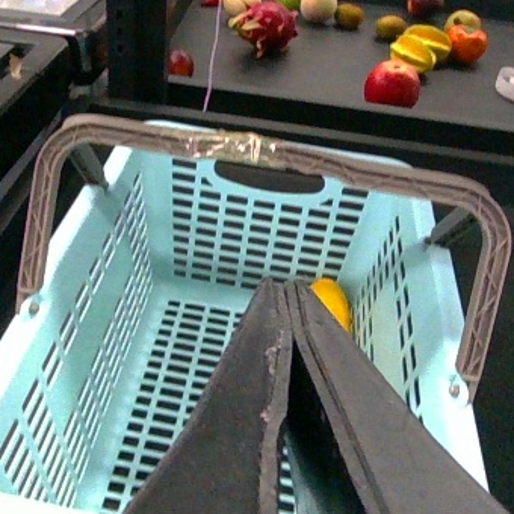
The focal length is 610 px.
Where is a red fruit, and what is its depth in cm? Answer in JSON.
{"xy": [268, 24], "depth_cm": 122.8}
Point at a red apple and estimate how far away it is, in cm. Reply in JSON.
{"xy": [392, 85], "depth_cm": 108.3}
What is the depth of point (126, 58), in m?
0.88
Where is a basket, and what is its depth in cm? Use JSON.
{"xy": [95, 374], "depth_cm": 51.5}
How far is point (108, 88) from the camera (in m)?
0.92
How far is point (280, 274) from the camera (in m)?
0.67
